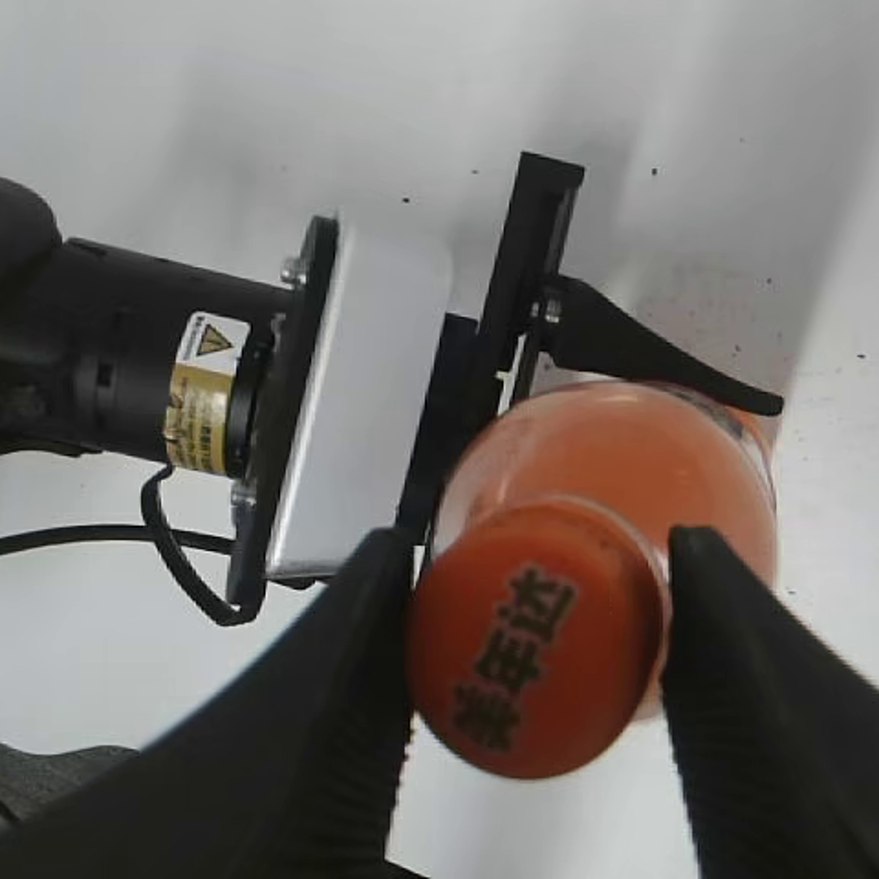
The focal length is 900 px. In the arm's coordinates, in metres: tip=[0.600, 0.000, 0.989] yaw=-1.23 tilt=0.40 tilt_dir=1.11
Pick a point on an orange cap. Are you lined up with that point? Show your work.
Orange cap: at (535, 630)
Spot straight below the gripper: (544, 594)
Offset right in the image ≈ 0.005 m
Offset up in the image ≈ 0.003 m
Image right, in the arm's axes = (cos(yaw), sin(yaw)) = (cos(-1.23), sin(-1.23)) = (0.334, -0.942)
Image up, in the arm's axes = (-sin(yaw), cos(yaw)) = (0.942, 0.334)
Move = offset right × image right + offset up × image up = 0.005 × (0.334, -0.942) + 0.003 × (0.942, 0.334) = (0.004, -0.004) m
New position = tip + move = (0.600, 0.000) + (0.004, -0.004) = (0.604, -0.004) m
Length of the move = √(0.004² + (-0.004)²) = 0.006 m
Lined up (within 0.02 m)? 0.006 < 0.02, so yes
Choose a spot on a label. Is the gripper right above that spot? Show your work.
Label: at (213, 339)
Spot straight below the gripper: (544, 594)
Offset right in the image ≈ -0.109 m
Offset up in the image ≈ 0.026 m
Image right, in the arm's axes = (cos(yaw), sin(yaw)) = (cos(-1.23), sin(-1.23)) = (0.334, -0.942)
Image up, in the arm's axes = (-sin(yaw), cos(yaw)) = (0.942, 0.334)
Move = offset right × image right + offset up × image up = -0.109 × (0.334, -0.942) + 0.026 × (0.942, 0.334) = (-0.012, 0.111) m
New position = tip + move = (0.600, 0.000) + (-0.012, 0.111) = (0.588, 0.111) m
Length of the move = √((-0.012)² + 0.111²) = 0.112 m
Lined up (within 0.02 m)? 0.112 ≥ 0.02, so no
